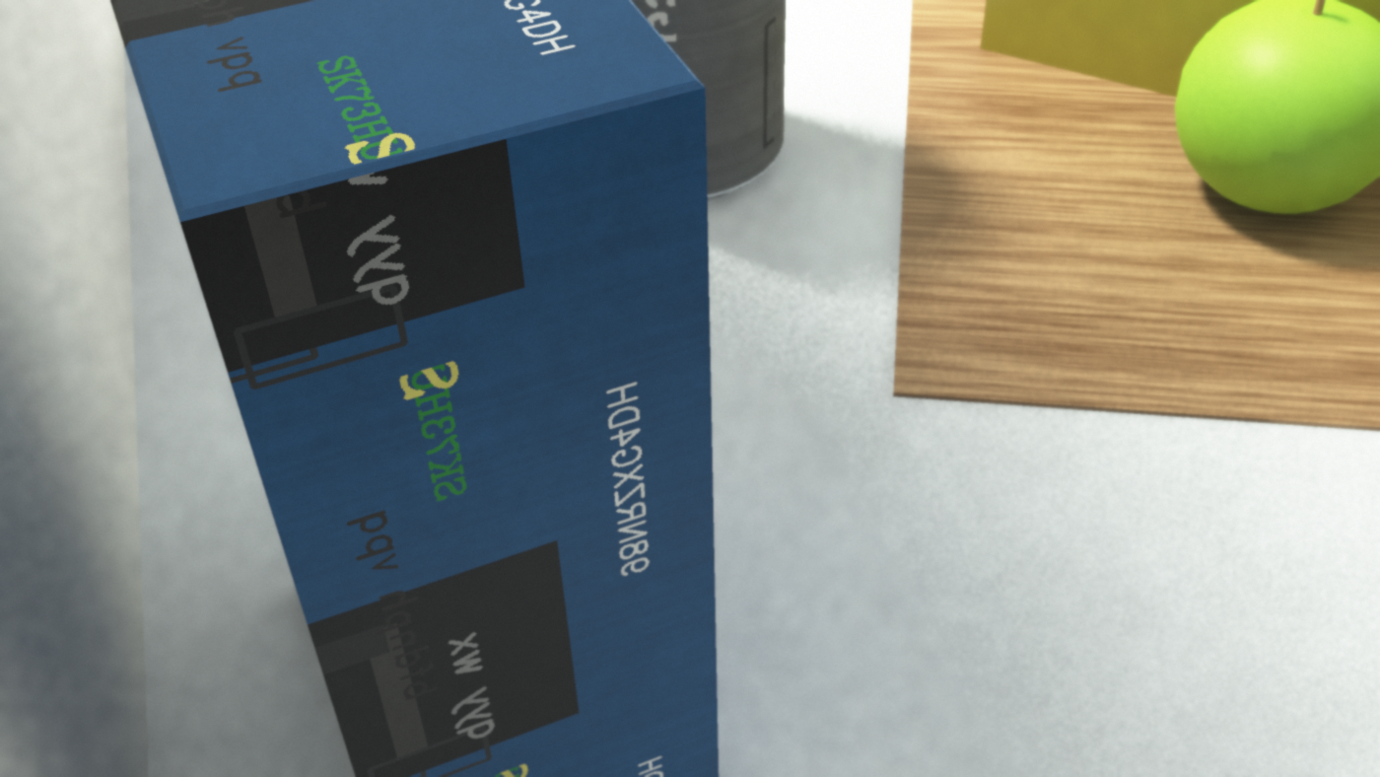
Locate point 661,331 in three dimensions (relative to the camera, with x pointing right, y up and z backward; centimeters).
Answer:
(-0.4, 0.7, -19.5)

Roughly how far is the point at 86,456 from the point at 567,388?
15.4 cm

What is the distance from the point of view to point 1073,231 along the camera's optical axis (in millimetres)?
418

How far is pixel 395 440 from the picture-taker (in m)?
0.188

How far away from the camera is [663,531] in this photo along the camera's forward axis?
22.1 centimetres

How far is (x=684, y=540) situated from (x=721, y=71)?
0.209 meters

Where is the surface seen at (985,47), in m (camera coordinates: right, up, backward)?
(0.097, 0.111, -0.490)

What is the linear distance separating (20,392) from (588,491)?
0.117 meters

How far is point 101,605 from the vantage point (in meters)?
0.289

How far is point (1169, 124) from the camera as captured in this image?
456 millimetres

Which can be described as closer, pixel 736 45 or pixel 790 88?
pixel 736 45

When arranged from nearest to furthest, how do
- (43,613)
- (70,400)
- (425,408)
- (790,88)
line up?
(425,408)
(43,613)
(70,400)
(790,88)

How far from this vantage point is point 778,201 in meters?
0.434

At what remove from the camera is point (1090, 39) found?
470 millimetres

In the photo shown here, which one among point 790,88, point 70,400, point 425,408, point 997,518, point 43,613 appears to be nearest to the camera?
point 425,408

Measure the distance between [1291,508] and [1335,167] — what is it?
0.102m

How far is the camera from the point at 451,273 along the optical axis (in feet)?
0.575

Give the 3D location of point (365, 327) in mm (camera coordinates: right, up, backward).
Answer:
(-38, 7, -175)

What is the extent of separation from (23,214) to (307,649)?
10.6cm

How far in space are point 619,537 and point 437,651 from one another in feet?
0.102

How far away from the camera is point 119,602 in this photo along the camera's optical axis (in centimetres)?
30.6

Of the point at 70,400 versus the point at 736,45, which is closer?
the point at 70,400

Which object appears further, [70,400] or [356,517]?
[70,400]
